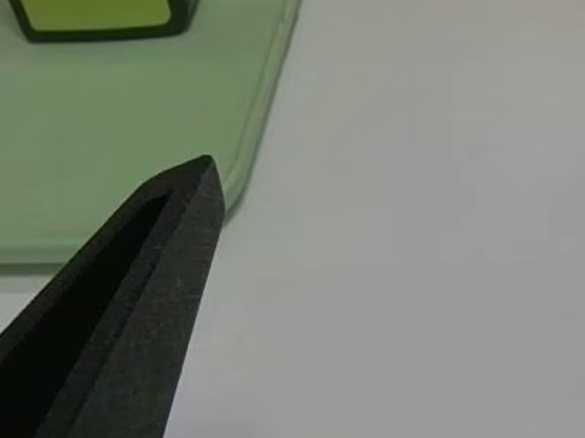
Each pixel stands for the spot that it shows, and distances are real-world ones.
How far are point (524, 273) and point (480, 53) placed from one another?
11.2 cm

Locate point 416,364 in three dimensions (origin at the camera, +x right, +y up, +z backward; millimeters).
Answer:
(32, -37, -233)

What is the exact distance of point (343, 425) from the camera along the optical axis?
0.224 meters

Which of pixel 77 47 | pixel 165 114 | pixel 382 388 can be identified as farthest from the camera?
pixel 77 47

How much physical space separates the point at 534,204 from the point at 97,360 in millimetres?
204

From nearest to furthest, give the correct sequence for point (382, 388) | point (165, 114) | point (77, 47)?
point (382, 388) < point (165, 114) < point (77, 47)

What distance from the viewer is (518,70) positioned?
32.1cm

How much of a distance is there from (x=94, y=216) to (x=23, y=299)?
0.107ft

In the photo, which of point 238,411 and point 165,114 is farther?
point 165,114

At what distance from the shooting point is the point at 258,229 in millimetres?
280

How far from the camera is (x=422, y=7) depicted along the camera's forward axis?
36.1 centimetres

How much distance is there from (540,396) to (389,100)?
13.3 cm

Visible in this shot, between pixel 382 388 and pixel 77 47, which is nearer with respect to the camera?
pixel 382 388

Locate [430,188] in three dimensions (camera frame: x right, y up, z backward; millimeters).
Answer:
(43, 9, -282)

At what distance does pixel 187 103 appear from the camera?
33.0 cm

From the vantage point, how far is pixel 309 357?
0.240 meters

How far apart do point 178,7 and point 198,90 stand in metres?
0.041

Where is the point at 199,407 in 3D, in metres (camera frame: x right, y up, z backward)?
(-0.021, -0.046, -0.235)

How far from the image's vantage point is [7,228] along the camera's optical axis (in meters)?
0.295

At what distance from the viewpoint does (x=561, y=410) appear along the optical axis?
0.703ft

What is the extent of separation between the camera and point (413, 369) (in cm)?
23.2

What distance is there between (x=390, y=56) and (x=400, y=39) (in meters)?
0.012
